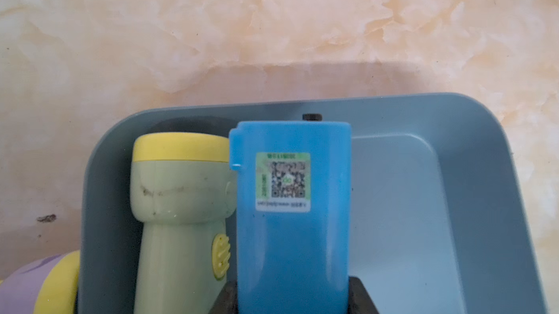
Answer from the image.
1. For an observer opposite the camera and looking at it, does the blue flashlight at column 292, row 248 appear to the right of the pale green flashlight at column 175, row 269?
no
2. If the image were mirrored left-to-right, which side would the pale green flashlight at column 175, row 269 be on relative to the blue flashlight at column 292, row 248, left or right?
right
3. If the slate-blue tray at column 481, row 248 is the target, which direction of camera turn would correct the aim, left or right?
right
